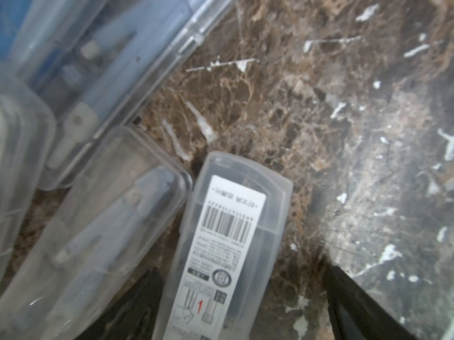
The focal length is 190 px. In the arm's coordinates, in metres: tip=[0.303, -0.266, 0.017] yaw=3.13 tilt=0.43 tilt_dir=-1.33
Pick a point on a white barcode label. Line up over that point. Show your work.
White barcode label: at (229, 233)
Spot straight below the gripper: (243, 277)
Error right in the image: about -0.005 m
Error up in the image: about 0.026 m
Image right, in the arm's axes = (cos(yaw), sin(yaw)) = (cos(3.13), sin(3.13)) = (-1.000, 0.012)
Image up, in the arm's axes = (-sin(yaw), cos(yaw)) = (-0.012, -1.000)
Move = error right * image right + error up * image up = -0.005 * (-1.000, 0.012) + 0.026 * (-0.012, -1.000) = (0.005, -0.026) m
New position = tip + move = (0.303, -0.266) + (0.005, -0.026) = (0.308, -0.292) m
Length of the move = sqrt(0.005^2 + (-0.026)^2) = 0.026 m
Already lined up (within 0.02 m)? 0.026 >= 0.02, so no
